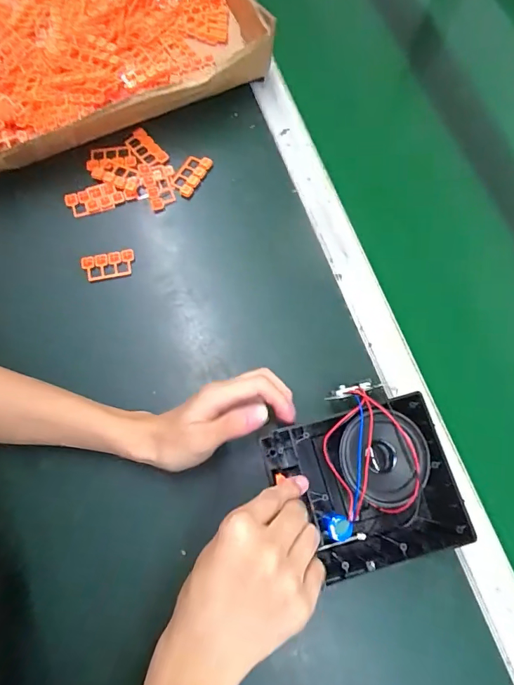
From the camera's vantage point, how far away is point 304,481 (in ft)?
1.084

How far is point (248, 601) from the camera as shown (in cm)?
24.9

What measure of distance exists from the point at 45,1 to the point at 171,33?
0.167 m

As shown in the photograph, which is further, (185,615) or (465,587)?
(465,587)

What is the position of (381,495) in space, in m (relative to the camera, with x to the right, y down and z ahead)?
(0.098, 0.120, 0.337)

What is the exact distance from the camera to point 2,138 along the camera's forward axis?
1.547 ft

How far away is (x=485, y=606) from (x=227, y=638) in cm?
25.4

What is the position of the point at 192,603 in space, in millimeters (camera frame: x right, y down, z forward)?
(-39, 156, 257)

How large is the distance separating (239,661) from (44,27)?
673mm

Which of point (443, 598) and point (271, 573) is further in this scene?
point (443, 598)

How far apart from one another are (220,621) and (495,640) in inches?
10.36

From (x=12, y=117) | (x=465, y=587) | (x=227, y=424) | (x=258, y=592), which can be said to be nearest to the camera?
(x=258, y=592)

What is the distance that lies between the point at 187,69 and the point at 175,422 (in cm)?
42.8

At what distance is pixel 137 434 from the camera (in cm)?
36.0

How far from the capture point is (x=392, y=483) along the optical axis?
342 millimetres

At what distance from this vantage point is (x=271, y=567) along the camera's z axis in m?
0.251

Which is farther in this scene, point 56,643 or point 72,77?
point 72,77

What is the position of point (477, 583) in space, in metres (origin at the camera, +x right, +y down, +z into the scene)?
(0.194, 0.212, 0.378)

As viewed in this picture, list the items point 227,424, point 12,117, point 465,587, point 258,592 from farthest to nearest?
point 12,117, point 465,587, point 227,424, point 258,592

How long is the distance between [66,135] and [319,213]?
0.291 m

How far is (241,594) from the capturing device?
0.251 m

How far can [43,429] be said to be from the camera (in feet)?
1.220

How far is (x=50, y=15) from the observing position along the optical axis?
52.6 cm
